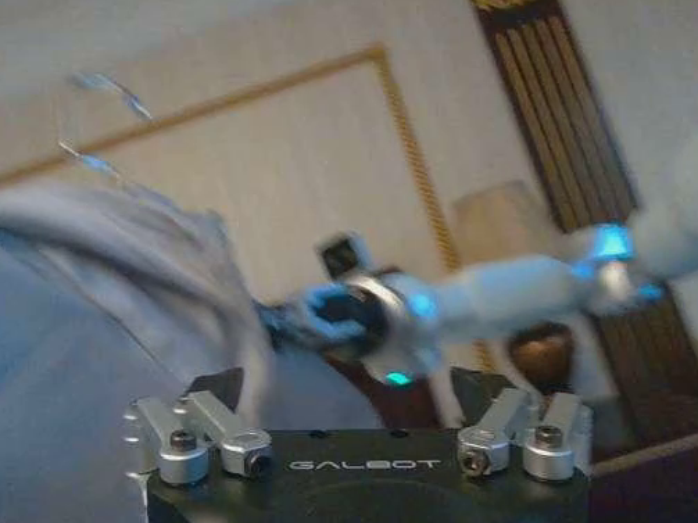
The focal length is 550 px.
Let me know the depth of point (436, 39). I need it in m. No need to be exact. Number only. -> 2.0
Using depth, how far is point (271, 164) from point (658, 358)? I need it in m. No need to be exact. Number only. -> 1.5
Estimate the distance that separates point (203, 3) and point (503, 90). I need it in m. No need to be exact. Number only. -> 1.2
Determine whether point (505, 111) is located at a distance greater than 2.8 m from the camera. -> Nope
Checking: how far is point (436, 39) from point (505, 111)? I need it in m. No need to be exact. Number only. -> 0.4
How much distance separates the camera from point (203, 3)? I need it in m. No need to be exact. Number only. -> 2.0
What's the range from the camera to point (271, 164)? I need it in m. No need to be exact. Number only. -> 2.0
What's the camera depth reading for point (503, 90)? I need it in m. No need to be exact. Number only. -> 2.0
